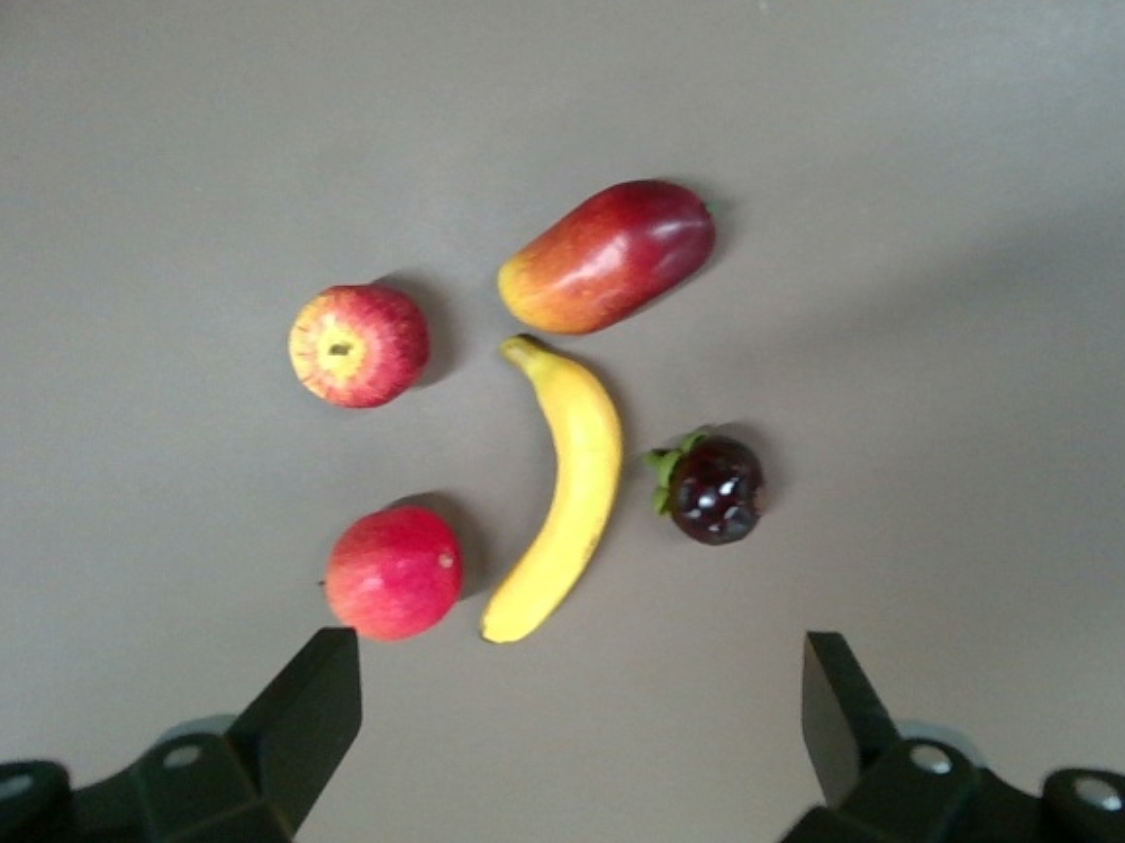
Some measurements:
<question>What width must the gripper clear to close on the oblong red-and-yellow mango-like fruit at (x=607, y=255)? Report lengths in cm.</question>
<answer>Approximately 6.2 centimeters.</answer>
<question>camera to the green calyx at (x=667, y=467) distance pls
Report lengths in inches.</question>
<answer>Approximately 17.0 inches.</answer>
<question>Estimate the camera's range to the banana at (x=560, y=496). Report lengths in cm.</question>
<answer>Approximately 44.0 centimeters.</answer>
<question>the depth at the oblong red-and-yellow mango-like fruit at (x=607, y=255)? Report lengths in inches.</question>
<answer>Approximately 15.3 inches.</answer>
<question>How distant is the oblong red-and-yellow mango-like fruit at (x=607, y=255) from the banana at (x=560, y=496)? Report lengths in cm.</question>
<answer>Approximately 14.4 centimeters.</answer>
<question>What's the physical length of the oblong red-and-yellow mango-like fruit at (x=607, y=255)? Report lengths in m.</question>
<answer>Approximately 0.117 meters.</answer>
